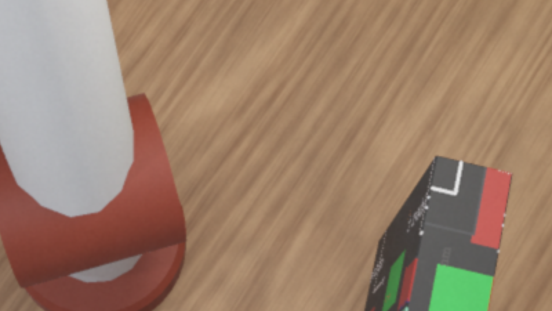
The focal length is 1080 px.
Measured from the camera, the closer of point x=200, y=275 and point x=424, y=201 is point x=424, y=201.
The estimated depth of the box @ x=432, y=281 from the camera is 51 centimetres.
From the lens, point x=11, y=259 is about 53 centimetres away.
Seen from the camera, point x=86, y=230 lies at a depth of 53 centimetres.
